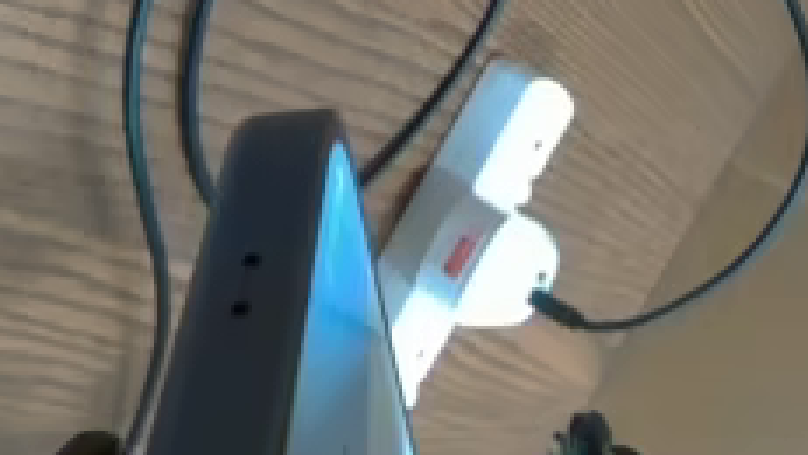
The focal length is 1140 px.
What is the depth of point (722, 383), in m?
0.800
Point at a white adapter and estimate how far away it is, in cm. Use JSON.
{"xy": [470, 260], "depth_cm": 45.9}
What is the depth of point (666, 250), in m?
0.823
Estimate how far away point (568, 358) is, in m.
0.766
